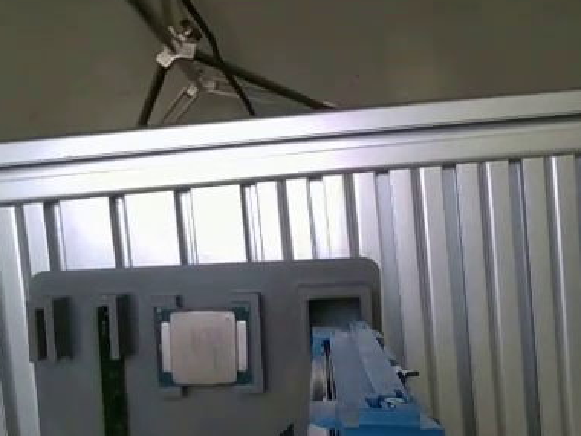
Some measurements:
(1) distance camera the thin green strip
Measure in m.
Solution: It's 0.330 m away.
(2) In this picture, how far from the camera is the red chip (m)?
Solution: I'd need a view that shows the red chip, and this one doesn't.
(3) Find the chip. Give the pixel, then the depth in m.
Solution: (205,348), 0.337 m
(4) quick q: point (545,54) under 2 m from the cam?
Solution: Yes.
